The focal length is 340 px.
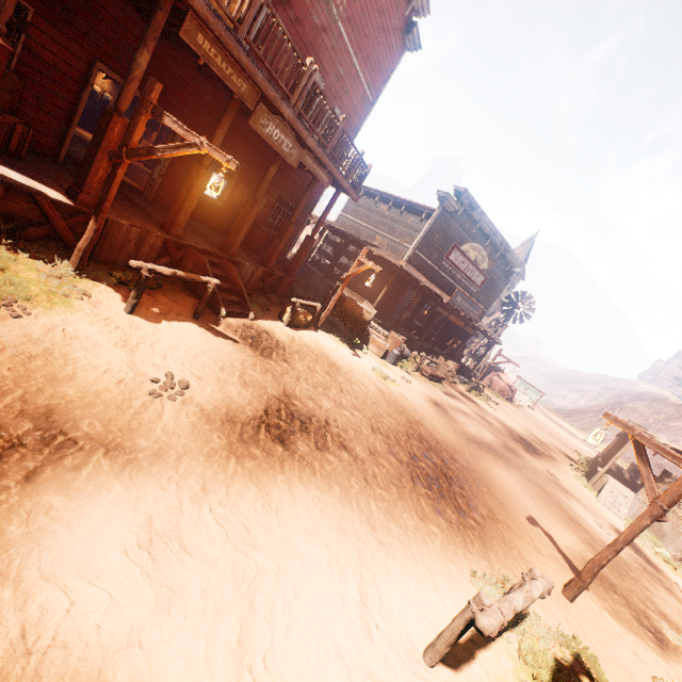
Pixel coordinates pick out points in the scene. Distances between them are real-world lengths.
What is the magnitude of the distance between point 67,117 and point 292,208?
897cm

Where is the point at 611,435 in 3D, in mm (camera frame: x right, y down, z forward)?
(41565, 14511, 52469)

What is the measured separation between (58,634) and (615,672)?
276 inches

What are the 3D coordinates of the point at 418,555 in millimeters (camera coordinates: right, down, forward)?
(1049, 2915, 4629)

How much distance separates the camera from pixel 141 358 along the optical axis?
4867 millimetres

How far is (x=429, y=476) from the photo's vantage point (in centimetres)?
710

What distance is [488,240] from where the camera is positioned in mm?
20828

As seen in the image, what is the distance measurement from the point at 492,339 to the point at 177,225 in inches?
827

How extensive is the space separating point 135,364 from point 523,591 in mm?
5416

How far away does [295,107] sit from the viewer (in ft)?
26.4

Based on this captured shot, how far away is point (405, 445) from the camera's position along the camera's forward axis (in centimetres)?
779

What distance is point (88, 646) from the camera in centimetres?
207

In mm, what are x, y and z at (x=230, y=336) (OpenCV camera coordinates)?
(-2414, -105, 7465)

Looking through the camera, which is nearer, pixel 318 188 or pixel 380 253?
pixel 318 188

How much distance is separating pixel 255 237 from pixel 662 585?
16695mm

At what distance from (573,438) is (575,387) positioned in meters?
43.6

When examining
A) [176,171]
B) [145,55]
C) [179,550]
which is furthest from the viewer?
[176,171]

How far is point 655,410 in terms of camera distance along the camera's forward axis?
56.7 meters

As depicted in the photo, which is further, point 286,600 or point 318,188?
point 318,188

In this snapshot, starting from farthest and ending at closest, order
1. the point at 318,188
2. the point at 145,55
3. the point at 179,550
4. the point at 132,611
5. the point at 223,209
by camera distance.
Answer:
1. the point at 318,188
2. the point at 223,209
3. the point at 145,55
4. the point at 179,550
5. the point at 132,611

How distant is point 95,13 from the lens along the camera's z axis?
681 cm

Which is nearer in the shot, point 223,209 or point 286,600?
point 286,600

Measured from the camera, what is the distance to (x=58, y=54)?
673cm
